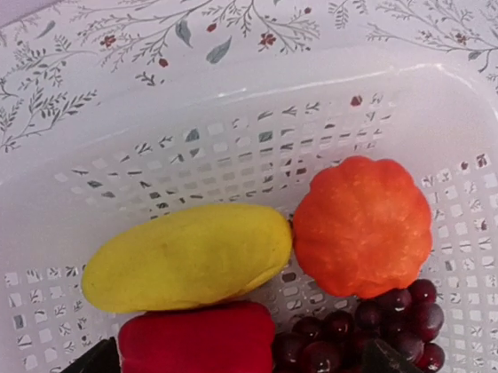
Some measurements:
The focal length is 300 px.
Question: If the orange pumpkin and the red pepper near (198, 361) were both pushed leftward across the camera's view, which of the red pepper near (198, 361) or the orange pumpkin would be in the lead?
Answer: the red pepper

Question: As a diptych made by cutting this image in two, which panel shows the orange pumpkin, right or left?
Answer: right

